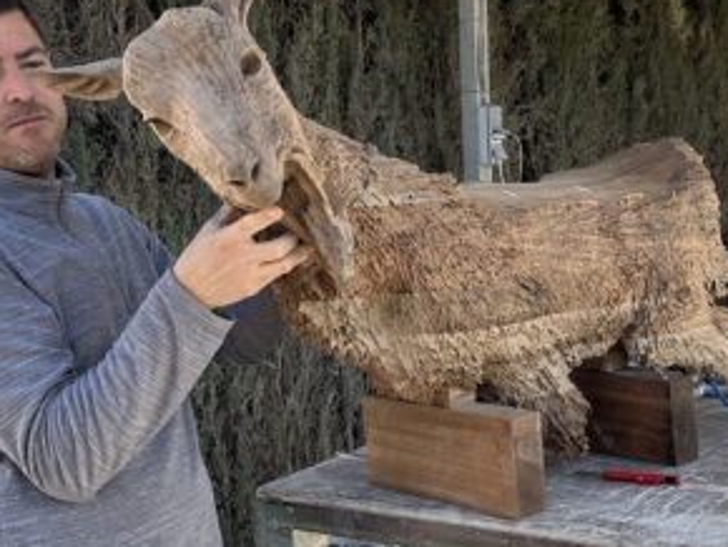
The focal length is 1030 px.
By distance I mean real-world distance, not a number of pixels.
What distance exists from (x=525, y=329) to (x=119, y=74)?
792 millimetres

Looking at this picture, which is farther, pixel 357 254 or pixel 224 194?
pixel 357 254

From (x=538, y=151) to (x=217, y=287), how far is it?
4406mm

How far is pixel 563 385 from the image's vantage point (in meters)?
1.66

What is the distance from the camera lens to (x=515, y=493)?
1370mm

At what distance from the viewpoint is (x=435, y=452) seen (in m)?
1.49

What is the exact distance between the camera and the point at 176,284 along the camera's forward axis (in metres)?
1.17

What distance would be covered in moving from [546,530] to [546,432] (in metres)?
0.34

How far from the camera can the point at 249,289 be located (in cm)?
118

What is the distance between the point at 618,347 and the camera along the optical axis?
6.08 ft

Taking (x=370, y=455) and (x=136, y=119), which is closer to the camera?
(x=370, y=455)

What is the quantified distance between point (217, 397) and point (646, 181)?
2.05m

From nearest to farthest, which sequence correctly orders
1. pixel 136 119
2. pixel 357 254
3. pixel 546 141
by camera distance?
pixel 357 254
pixel 136 119
pixel 546 141

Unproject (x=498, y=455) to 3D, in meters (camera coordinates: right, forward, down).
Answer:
(0.18, 1.39, 0.25)

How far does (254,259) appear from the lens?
117 cm

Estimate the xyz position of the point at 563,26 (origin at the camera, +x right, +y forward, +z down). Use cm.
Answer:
(105, 540, -130)

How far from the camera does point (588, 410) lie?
170cm

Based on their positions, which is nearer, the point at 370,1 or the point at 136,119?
the point at 136,119

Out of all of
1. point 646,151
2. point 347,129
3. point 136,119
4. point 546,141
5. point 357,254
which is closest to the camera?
point 357,254

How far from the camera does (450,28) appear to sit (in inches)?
187

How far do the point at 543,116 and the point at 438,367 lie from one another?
404 centimetres

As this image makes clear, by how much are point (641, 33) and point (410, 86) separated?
221cm

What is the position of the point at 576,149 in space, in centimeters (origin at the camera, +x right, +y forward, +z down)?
(114, 548, -66)
